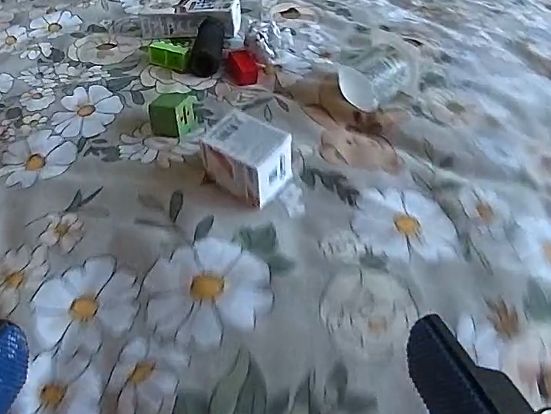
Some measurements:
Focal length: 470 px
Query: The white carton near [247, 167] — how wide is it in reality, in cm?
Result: 7.5
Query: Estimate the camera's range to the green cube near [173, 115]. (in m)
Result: 0.411
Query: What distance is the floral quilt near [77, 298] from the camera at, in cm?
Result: 30.0
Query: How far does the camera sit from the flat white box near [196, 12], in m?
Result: 0.537
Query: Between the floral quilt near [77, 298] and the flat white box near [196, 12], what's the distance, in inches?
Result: 14.8
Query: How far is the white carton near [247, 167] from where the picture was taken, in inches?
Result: 13.0
